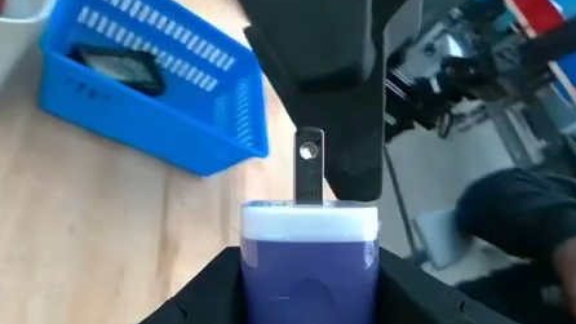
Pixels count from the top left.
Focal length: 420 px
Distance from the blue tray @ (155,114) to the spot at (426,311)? They're about 21.1 cm apart.
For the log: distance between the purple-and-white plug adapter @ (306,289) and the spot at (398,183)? I'd say 269.6 cm.
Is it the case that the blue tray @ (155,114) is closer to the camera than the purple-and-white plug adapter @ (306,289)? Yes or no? No
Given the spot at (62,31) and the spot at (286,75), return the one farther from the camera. Farther: the spot at (62,31)
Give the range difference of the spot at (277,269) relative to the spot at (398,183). Roughly -260.4 cm.
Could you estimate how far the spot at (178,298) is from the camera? Its depth is about 7.3 cm.
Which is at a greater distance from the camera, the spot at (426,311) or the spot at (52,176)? The spot at (52,176) is further.
